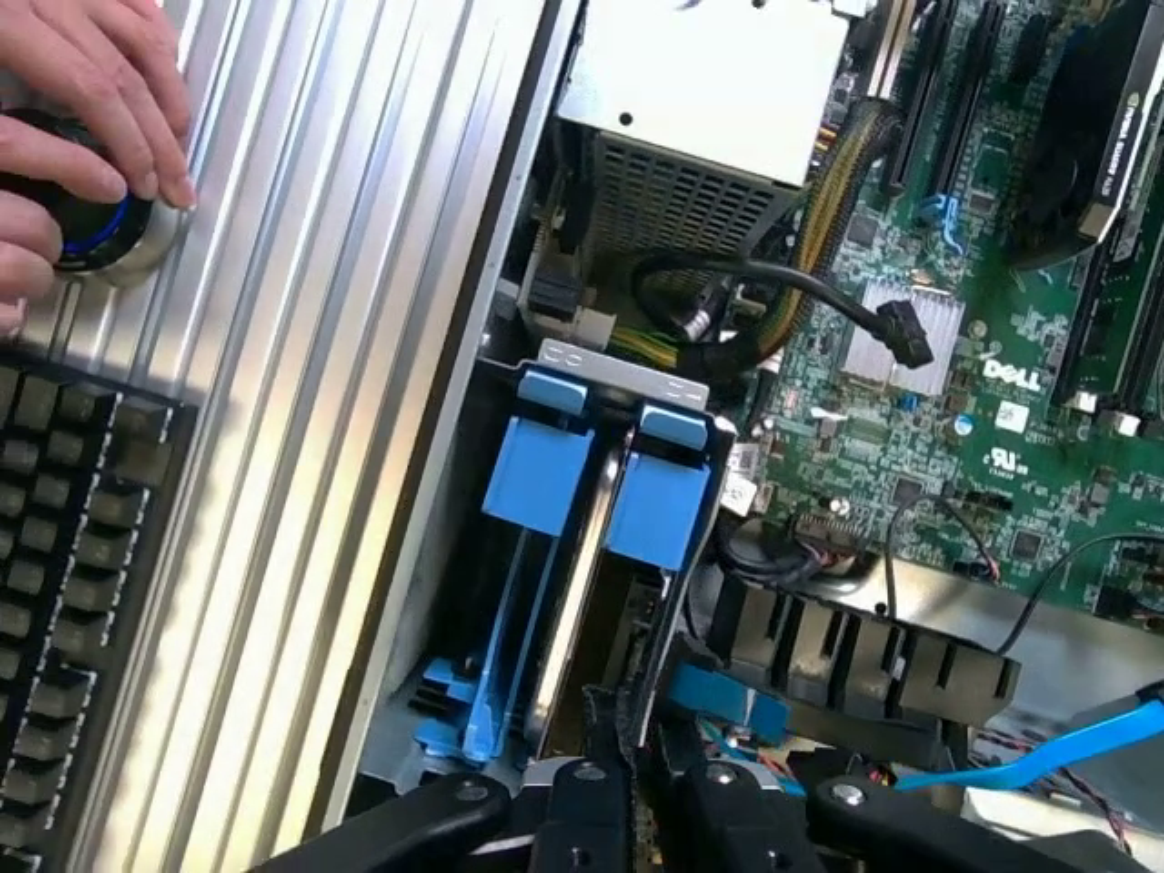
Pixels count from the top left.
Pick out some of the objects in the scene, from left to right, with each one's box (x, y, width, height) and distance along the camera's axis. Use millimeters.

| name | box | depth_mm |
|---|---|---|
| black keyboard | [0, 349, 196, 524] | 311 |
| black power connector cable | [629, 251, 304, 131] | 245 |
| green motherboard | [737, 2, 427, 625] | 320 |
| silver heatsink | [842, 280, 124, 116] | 307 |
| blue cable | [895, 700, 269, 91] | 202 |
| blue cable | [917, 195, 49, 61] | 308 |
| black graphics card | [1009, 0, 155, 269] | 259 |

